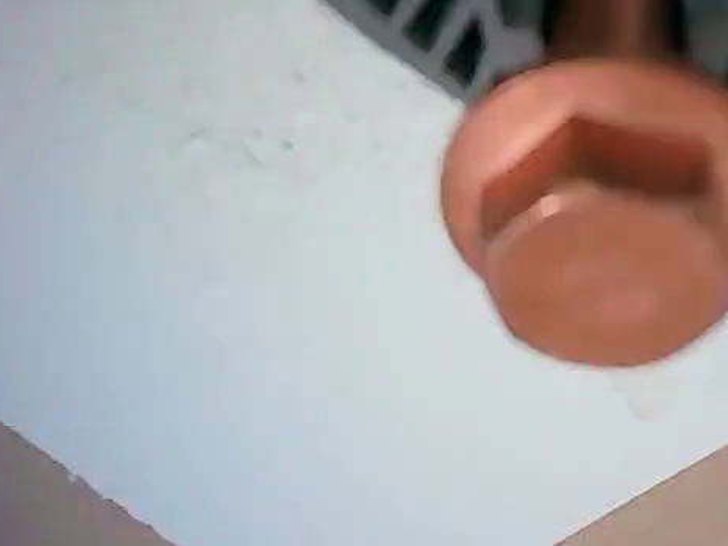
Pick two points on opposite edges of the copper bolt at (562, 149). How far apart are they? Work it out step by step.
Physical span ≈ 3.1 cm
Edges: (442, 197), (722, 86)
Span in pixels = √((722 − 442)² + (197 − 86)²) = 301 px
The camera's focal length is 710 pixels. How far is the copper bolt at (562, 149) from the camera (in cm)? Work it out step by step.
Depth = focal length × physical span / span in pixels = 710 × 3.1 / 301 = 7.3 cm
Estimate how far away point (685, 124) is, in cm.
7.1
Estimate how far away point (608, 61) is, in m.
0.071
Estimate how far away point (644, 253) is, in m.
0.069
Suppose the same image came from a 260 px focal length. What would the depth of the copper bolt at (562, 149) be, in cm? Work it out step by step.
Depth = focal length × physical span / span in pixels = 260 × 3.1 / 301 = 2.7 cm
